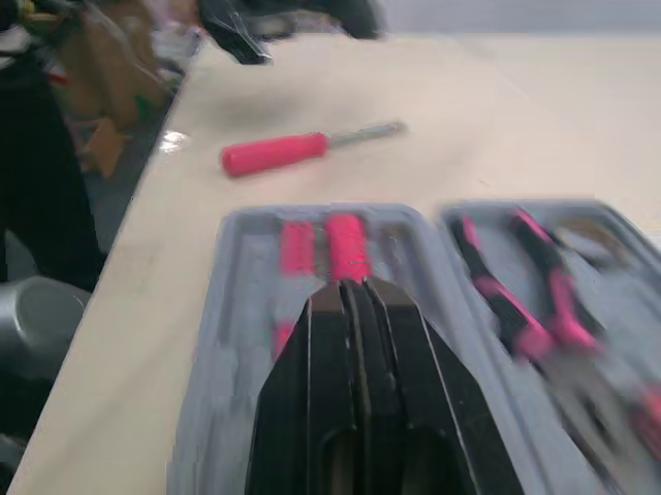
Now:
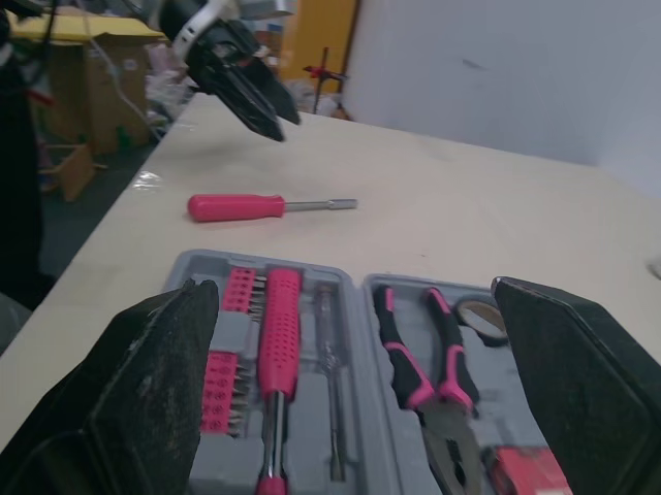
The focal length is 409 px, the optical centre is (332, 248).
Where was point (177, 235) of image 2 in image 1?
[216, 196]
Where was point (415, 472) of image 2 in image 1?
[546, 434]
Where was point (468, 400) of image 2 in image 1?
[589, 337]
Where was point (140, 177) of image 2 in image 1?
[166, 139]
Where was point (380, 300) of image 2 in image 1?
[459, 234]
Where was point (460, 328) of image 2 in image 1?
[561, 253]
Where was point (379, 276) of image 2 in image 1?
[453, 207]
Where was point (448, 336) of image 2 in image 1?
[548, 264]
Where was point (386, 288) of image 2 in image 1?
[463, 218]
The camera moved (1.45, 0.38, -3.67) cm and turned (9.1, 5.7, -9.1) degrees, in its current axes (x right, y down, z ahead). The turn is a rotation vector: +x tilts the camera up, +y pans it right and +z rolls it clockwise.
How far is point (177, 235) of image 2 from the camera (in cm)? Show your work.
Match in image 1: (216, 196)
Lens distortion: small
Without the rotation = (216, 196) rotated by (-9.1, -5.7, 9.1) degrees = (177, 239)
Shift in y = 239 − 235 = 4 px, too small to triangulate
Depth ≈ 32.1 cm
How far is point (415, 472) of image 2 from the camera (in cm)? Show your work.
Match in image 1: (546, 434)
Lens distortion: small
Without the rotation = (546, 434) rotated by (-9.1, -5.7, 9.1) degrees = (476, 540)
Shift in y = 540 − 472 = 68 px
Pixels from centre = 540 − 248 = 292 px
Depth = (focal length × move down − pixels from centre × move ahead) ÷ shift = (409 × 0.38 − 292 × (-3.67)) ÷ 68 = (155.42 − (-1071.64)) ÷ 68 = 1227.06 ÷ 68 = 18.0 cm
